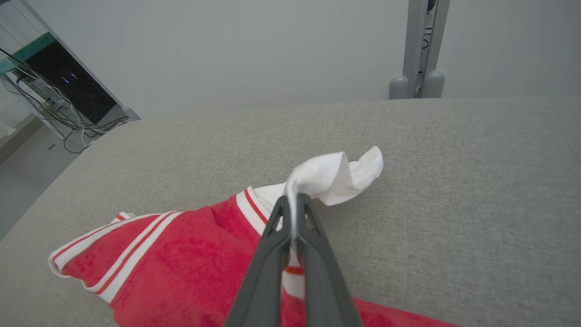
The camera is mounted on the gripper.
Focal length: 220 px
[INFO] measured depth of the point at <274, 243> (centimeters): 7.2
[INFO] the garment @ <181, 267> z-depth (centimeters): 14.1
[INFO] the point at <426, 43> camera range (centimeters): 44.9
[INFO] range to the point at <294, 17> (centimeters): 46.7
[INFO] true distance the garment @ <181, 267> to the point at <274, 243> (centimeters): 10.1
